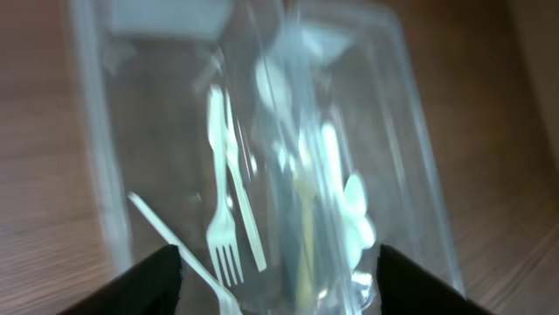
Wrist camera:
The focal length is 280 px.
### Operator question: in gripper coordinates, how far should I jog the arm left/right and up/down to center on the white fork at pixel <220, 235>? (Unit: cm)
left by 5.2 cm and down by 9.8 cm

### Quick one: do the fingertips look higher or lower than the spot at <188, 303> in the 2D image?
higher

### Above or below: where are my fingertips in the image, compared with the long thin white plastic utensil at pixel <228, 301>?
above

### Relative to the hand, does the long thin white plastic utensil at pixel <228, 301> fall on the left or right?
left

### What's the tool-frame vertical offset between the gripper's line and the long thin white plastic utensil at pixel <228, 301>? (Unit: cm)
down by 14.6 cm

